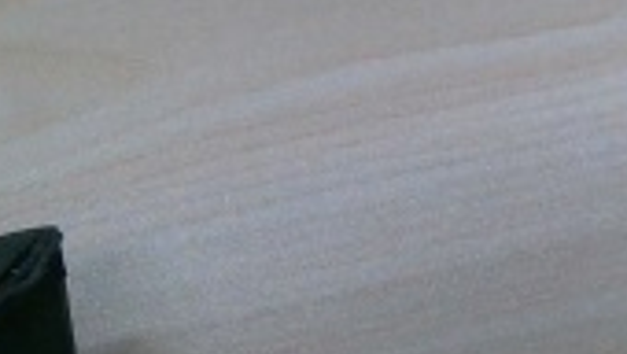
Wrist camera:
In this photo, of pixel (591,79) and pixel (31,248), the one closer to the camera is pixel (31,248).
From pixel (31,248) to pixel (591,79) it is 84mm.
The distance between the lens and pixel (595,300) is 104mm.
